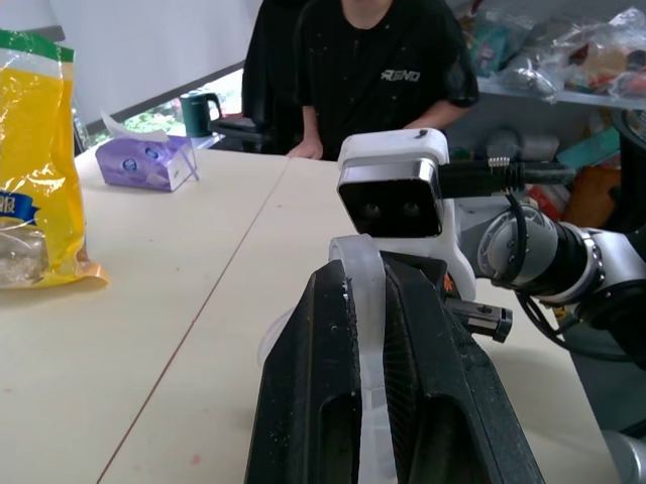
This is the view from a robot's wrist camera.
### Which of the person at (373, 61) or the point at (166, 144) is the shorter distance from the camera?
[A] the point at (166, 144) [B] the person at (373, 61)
A

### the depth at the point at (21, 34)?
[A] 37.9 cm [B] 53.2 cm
A

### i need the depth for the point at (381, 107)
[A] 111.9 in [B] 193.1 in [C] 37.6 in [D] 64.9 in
C

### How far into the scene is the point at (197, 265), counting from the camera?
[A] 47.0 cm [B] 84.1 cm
A

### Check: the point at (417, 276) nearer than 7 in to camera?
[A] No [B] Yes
B

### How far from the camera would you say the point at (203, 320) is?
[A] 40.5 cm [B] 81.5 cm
A

